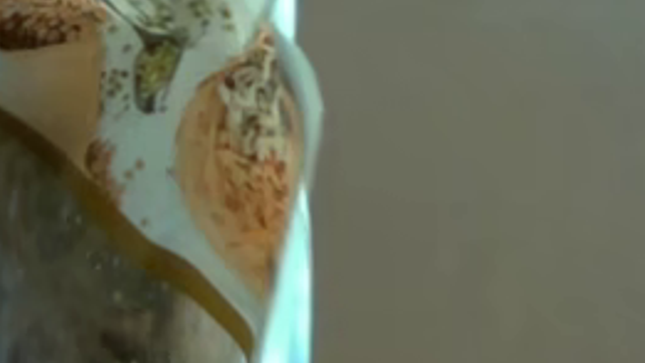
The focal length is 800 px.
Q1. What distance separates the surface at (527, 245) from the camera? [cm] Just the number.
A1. 34.4

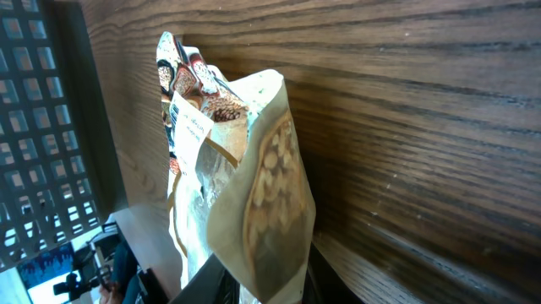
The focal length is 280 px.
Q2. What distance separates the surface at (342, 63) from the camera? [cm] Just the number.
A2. 8.3

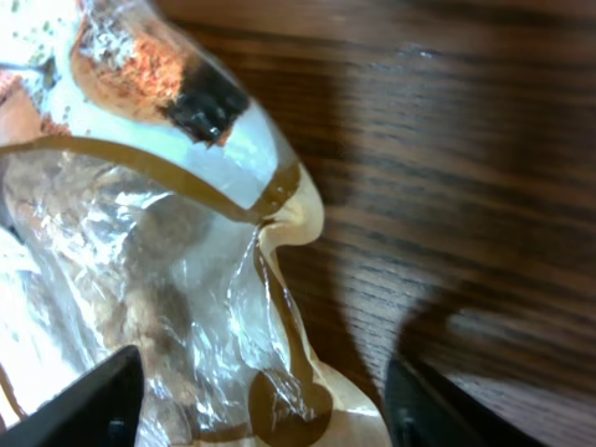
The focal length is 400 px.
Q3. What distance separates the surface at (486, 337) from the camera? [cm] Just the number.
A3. 9.3

